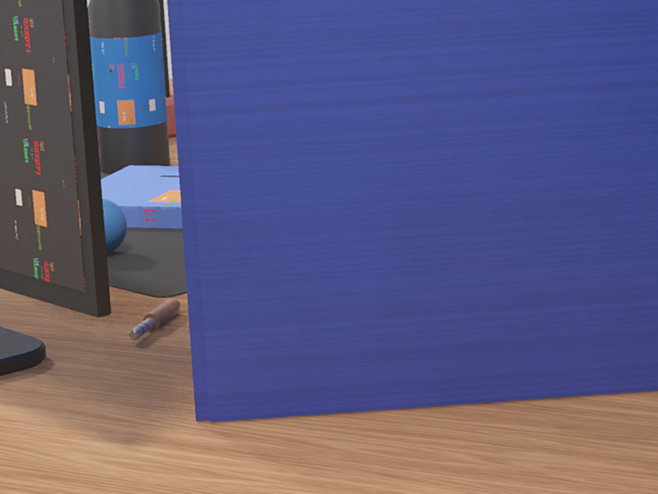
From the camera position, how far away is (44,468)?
3.528ft

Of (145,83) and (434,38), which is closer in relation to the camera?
(434,38)

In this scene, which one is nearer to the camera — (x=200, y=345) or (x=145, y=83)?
(x=200, y=345)

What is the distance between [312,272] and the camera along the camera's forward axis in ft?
3.664

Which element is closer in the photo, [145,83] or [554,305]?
[554,305]

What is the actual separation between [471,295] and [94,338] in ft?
0.937

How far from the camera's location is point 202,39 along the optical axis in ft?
3.563

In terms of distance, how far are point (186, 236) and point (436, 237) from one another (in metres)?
0.129

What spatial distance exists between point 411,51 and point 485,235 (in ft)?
0.341

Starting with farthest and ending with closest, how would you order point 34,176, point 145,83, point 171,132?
point 171,132, point 145,83, point 34,176

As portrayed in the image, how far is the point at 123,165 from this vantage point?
180.4 cm

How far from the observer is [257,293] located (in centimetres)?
111.7

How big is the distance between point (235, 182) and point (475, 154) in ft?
0.408

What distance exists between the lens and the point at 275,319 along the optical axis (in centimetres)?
112.1

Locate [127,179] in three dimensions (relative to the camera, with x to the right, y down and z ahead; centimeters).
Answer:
(-15.9, -5.4, 170.6)

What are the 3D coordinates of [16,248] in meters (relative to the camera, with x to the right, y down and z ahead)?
(-0.160, 0.001, 1.105)

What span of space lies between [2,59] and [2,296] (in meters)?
0.369

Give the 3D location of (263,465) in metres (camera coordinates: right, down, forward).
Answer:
(-0.032, 0.107, 1.062)

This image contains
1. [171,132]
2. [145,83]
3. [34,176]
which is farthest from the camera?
[171,132]

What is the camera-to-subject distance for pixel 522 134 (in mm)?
1109

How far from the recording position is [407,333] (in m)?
1.128

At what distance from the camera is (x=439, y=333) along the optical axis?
1129 millimetres

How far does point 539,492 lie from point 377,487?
77 millimetres
